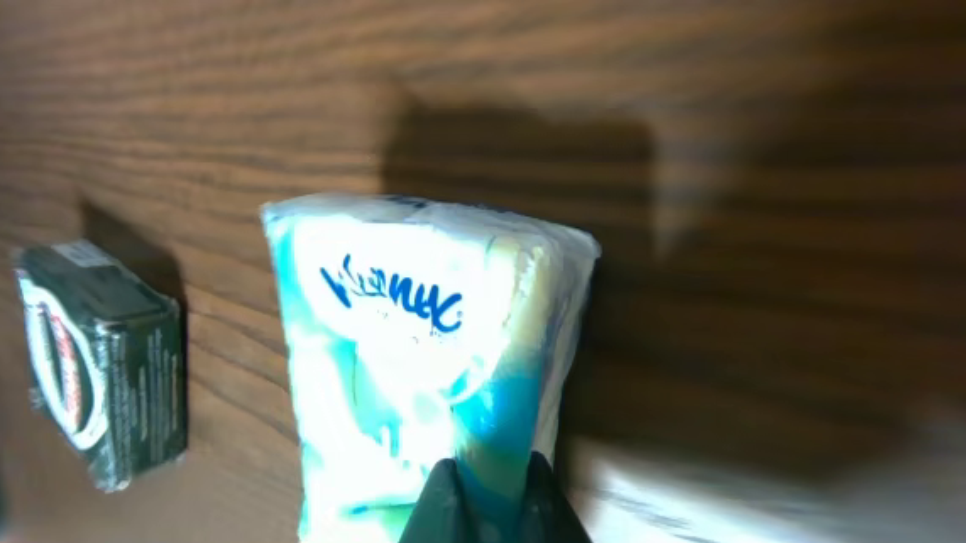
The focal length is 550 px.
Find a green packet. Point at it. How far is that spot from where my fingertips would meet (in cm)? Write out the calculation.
Where the fingertips would meet: pixel (477, 503), depth ≈ 9.5 cm
Green packet: pixel (102, 322), depth ≈ 15.6 cm
Ahead = object depth − fingertip depth = 15.6 − 9.5 = 6.1 cm
Right of the fingertips ≈ -10.8 cm
Down from the fingertips ≈ -2.9 cm
Straight-line distance = √(ahead² + right² + down²) = √(6.1² + (-10.8)² + (-2.9)²) = 12.7 cm
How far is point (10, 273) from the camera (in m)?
0.255
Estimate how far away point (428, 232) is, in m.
0.081
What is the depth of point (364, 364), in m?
0.096
